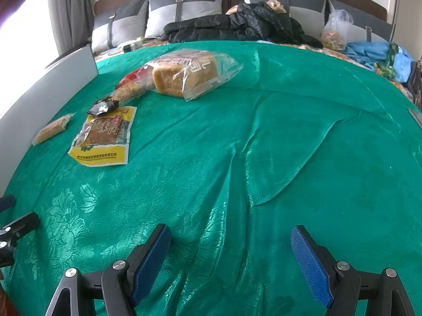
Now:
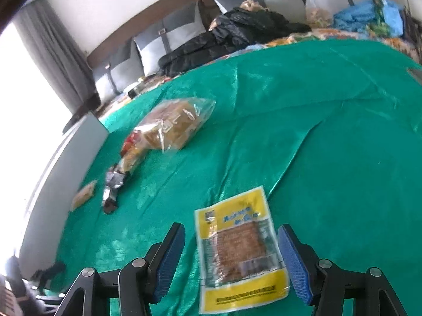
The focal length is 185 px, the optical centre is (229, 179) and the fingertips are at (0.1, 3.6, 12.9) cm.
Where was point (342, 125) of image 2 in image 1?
[361, 128]
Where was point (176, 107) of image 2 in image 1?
[205, 55]
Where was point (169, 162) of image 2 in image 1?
[175, 109]
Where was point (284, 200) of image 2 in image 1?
[317, 174]
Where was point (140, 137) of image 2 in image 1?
[148, 74]
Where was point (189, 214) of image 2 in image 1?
[203, 163]
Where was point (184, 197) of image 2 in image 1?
[195, 145]
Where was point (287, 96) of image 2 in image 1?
[310, 88]
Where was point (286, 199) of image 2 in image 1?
[318, 173]
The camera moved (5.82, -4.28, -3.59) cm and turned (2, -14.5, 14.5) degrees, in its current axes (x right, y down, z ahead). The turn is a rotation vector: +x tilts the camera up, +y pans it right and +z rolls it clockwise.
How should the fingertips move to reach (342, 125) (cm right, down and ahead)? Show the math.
Match in image 1: (361, 128)
Lens distortion: too large to triangulate
Depth ≈ 18.1 cm
Right of the camera ≈ 13.4 cm
Down from the camera ≈ -6.3 cm
From the fingertips = (right, down, depth) - fingertips = (13.4, -6.3, 18.1) - (0.1, 3.6, 12.9) = (13.3, -9.9, 5.2) cm
Would the fingertips close on that exact spot? no
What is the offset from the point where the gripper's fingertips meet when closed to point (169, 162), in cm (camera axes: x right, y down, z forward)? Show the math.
Match in image 1: (175, 109)
Lens distortion: small
Without the rotation = (175, 109) rotated by (-2, 14.5, -14.5) degrees = (209, 129)
Parallax in x = 209 - 169 = 40 px
Pixels from centre = 209 - 229 = -20 px
Depth = (focal length · move right - pixels from centre · move ahead) / parallax = (185 · 5.82 - (-20) · (-3.59)) / 40 = (1076.7 - 71.8) / 40 = 1004.9 / 40 = 25.1 cm
Right of the camera ≈ -8.5 cm
Down from the camera ≈ -2.3 cm
From the fingertips = (right, down, depth) - fingertips = (-8.5, -2.3, 25.1) - (0.1, 3.6, 12.9) = (-8.6, -5.9, 12.2) cm
Would the fingertips close on that exact spot? no
